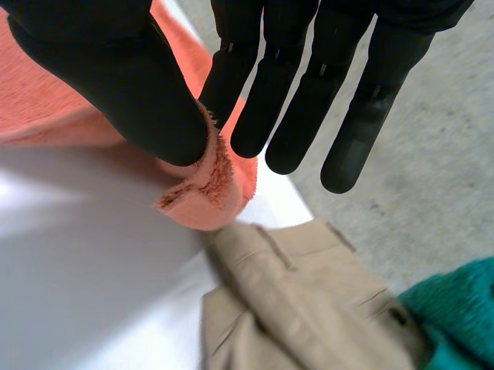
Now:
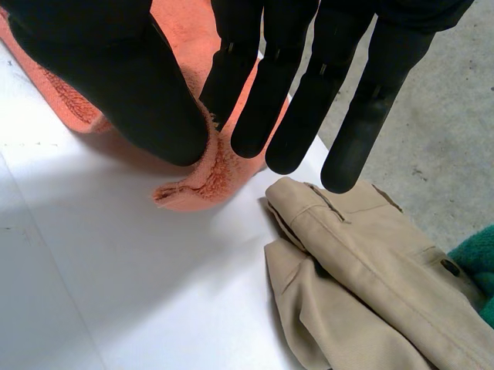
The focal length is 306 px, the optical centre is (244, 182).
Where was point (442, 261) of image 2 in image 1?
[390, 309]
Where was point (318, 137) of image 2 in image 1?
hidden
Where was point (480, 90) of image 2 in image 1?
[431, 131]
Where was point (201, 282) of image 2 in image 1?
[115, 348]
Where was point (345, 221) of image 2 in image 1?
[290, 268]
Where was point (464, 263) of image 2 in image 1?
[411, 311]
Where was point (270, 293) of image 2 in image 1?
[202, 352]
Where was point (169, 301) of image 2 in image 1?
out of view
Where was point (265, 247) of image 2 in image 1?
[204, 296]
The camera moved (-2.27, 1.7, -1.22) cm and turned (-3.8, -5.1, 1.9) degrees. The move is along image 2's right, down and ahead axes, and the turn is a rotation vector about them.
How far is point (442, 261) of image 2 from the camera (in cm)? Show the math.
In image 1: (390, 309)
Lens distortion: small
Corrected for the turn = (390, 309) rotated by (3.8, 5.1, -1.9) degrees = (425, 286)
Shift in y = 286 − 261 = 25 px
Pixels from centre = 286 − 182 = 104 px
Depth = (focal length × move down − pixels from centre × move ahead) ÷ shift = (306 × 1.7 − 104 × (-1.22)) ÷ 25 = (520.2 − (-126.88)) ÷ 25 = 647.08 ÷ 25 = 25.9 cm
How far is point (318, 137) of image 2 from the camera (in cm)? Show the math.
In image 1: hidden, so can't triangulate
Depth ≈ 60.5 cm
